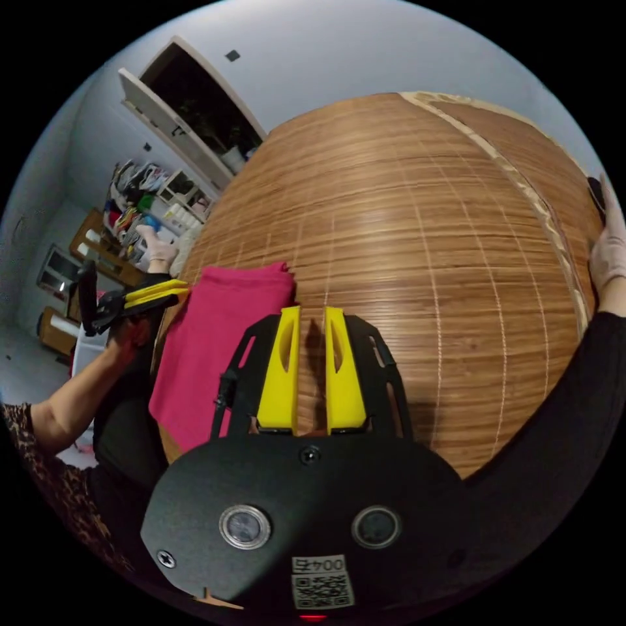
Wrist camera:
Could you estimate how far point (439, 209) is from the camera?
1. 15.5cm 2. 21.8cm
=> 2. 21.8cm
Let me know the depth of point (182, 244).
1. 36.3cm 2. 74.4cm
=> 2. 74.4cm
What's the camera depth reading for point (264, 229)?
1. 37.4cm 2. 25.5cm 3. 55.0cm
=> 1. 37.4cm
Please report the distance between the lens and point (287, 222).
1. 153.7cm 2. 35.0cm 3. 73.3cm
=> 2. 35.0cm
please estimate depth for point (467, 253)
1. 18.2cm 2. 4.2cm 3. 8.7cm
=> 1. 18.2cm
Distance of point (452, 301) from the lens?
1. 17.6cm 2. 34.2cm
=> 1. 17.6cm
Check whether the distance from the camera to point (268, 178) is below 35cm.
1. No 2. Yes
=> 1. No
